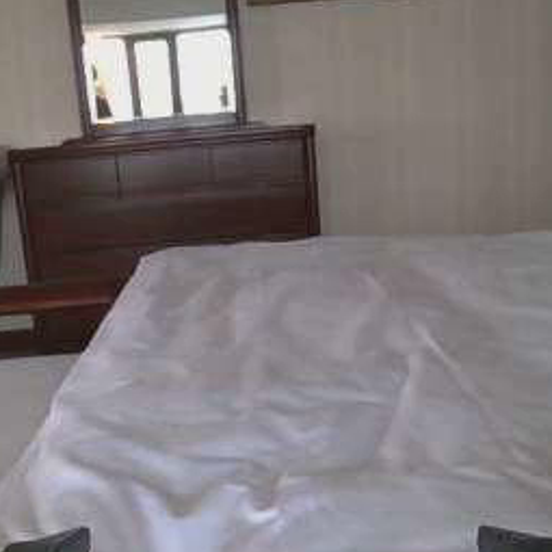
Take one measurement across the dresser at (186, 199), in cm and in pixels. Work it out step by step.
True span ~ 112.9 cm
Edges: (20, 215), (313, 187)
Span in the image = sqrt((313 - 20)**2 + (215 - 187)**2) = 294 px
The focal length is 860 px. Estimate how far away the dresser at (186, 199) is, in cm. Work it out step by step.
Distance from the camera = focal length * true span / span in the image = 860 * 112.9 / 294 = 330.3 cm
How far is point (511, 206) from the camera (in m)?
3.84
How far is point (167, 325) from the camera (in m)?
1.18
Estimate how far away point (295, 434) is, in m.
0.71
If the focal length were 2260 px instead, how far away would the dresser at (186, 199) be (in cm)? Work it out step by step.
Distance from the camera = focal length * true span / span in the image = 2260 * 112.9 / 294 = 867.9 cm
